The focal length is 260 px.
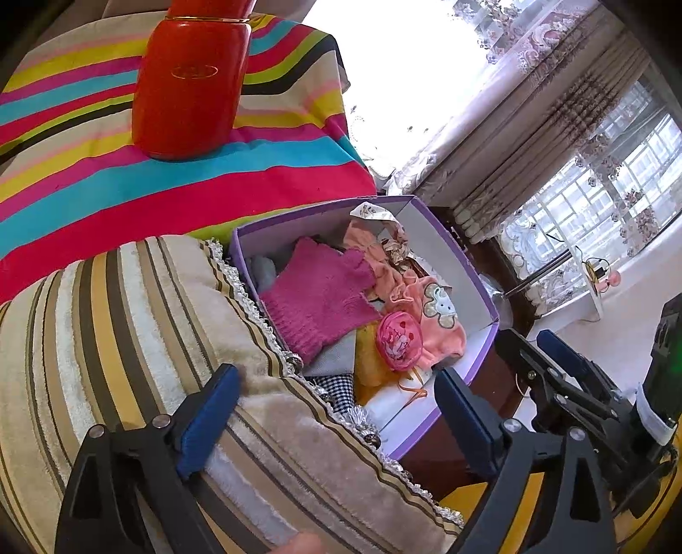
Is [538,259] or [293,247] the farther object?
[538,259]

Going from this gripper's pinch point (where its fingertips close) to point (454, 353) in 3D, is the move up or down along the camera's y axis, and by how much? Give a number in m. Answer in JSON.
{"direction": "down", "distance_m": 0.045}

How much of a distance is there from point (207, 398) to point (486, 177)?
6.024 ft

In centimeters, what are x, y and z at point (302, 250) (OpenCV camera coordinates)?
(-3.9, -5.1, 30.2)

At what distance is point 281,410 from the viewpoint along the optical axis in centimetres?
11.0

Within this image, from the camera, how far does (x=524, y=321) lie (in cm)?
154.8

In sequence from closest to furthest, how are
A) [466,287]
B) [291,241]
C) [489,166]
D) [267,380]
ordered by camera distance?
1. [267,380]
2. [291,241]
3. [466,287]
4. [489,166]

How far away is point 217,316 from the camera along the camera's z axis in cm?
13.0

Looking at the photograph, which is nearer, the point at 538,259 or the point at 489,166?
the point at 489,166

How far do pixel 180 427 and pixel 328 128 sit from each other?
439 mm

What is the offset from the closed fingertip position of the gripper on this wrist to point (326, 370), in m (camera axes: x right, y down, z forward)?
(-0.008, 0.035, 0.102)

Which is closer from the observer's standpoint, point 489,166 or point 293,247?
point 293,247

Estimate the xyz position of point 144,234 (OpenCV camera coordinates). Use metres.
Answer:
(-0.170, -0.053, 0.185)

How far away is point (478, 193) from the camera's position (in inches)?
56.61

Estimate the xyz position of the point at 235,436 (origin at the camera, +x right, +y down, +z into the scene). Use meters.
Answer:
(-0.039, 0.056, 0.087)

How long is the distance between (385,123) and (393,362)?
42.25 inches

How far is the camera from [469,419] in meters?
0.074

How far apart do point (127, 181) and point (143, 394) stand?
0.783 ft

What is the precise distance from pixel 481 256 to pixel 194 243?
193.0cm

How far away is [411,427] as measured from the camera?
22.1 cm

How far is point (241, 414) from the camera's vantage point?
0.097 meters

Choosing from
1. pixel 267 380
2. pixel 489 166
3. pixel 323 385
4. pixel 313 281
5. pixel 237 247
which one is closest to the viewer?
pixel 267 380

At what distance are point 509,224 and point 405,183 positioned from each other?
1.012 meters

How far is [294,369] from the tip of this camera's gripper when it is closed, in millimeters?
35

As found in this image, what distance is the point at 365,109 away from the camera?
0.845m

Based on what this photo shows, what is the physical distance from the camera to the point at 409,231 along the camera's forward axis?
41.0cm

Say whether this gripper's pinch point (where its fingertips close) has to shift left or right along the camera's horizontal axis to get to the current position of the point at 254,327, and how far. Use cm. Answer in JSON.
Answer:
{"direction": "left", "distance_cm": 4.8}
